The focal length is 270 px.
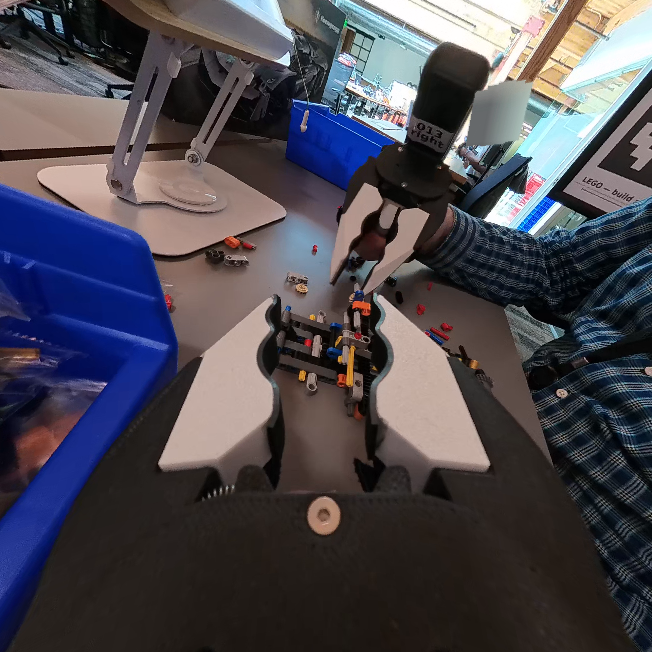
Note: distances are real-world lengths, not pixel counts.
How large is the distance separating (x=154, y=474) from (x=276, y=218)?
365 mm

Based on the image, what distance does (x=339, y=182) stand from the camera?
0.58 metres

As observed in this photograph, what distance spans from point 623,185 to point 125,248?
3.133ft

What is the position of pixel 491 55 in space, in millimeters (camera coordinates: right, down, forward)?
(2800, -4568, 4626)

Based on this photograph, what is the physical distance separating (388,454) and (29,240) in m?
0.14

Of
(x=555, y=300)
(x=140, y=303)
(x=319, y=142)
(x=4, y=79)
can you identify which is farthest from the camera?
(x=4, y=79)

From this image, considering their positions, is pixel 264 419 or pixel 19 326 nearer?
pixel 264 419

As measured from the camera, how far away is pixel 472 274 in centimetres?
40.2

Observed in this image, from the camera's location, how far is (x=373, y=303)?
0.13 meters

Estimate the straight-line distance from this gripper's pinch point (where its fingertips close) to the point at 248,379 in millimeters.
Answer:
79

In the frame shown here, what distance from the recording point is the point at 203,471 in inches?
2.38

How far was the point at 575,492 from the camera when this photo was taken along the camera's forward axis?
0.893 feet

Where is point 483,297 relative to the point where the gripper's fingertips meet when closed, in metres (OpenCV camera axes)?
(0.252, -0.030, 0.285)

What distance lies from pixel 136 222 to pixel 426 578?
1.060 feet

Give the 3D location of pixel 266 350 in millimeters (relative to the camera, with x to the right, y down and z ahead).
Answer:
(-21, 9, 98)

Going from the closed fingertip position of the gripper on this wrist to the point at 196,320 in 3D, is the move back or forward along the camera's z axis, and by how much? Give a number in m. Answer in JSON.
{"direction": "forward", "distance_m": 0.060}

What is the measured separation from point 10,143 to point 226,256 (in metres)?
0.25

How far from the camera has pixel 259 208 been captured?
375 millimetres

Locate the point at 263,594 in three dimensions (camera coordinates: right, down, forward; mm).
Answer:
(-9, 40, 41)

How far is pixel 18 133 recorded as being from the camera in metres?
0.30

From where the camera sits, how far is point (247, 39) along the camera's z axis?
0.23 m

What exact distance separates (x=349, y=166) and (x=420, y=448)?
1.966ft

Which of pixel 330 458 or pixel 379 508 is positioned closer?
pixel 379 508

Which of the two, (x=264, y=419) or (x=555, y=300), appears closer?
(x=264, y=419)

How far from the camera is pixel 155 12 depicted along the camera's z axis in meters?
0.14

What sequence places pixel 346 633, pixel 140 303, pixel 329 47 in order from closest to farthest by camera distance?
pixel 346 633, pixel 140 303, pixel 329 47

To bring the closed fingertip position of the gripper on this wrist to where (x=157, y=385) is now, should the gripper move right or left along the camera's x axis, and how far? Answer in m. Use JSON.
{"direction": "left", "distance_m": 0.078}
